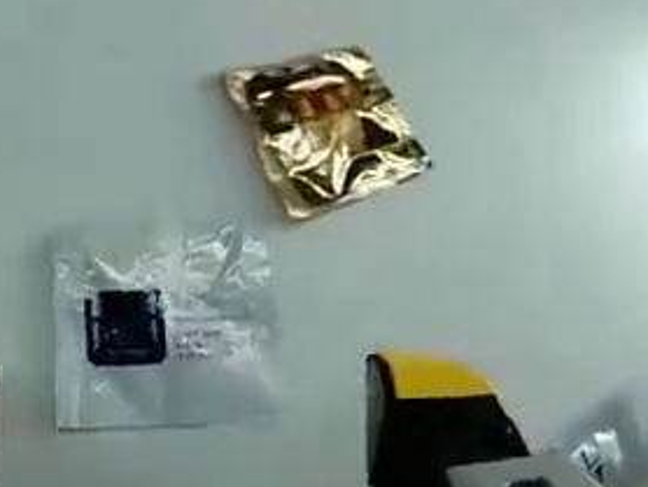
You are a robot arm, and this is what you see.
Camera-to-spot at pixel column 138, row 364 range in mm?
131 mm
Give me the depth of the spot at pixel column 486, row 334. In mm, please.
167 mm
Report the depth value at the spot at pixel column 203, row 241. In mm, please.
149 mm
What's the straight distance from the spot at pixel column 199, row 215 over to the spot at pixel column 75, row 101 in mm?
62 mm
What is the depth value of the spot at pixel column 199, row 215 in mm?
152 mm
